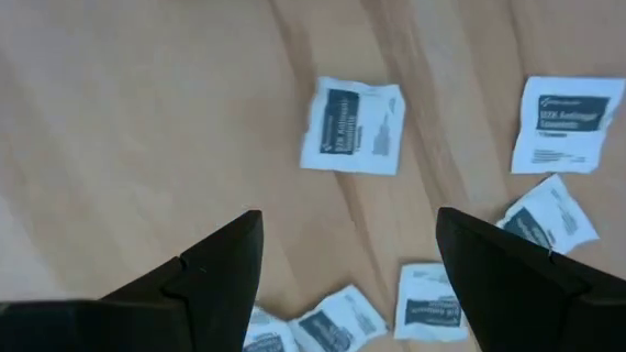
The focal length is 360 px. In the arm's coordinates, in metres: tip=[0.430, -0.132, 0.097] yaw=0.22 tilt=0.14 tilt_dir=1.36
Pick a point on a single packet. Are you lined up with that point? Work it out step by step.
Single packet: at (351, 128)
Where the gripper would land: (324, 155)
Gap right in the picture ~ 0.016 m
Gap up in the picture ~ 0.015 m
Picture right, in the arm's axes = (cos(yaw), sin(yaw)) = (cos(0.22), sin(0.22)) = (0.976, 0.218)
Picture up, in the arm's axes = (-sin(yaw), cos(yaw)) = (-0.218, 0.976)
Move = gap right * picture right + gap up * picture up = 0.016 * (0.976, 0.218) + 0.015 * (-0.218, 0.976) = (0.012, 0.018) m
Goal = tip + move = (0.430, -0.132) + (0.012, 0.018) = (0.442, -0.114) m
Length of the move = sqrt(0.012**2 + 0.018**2) = 0.022 m
Lined up (within 0.02 m)? 0.022 >= 0.02, so no
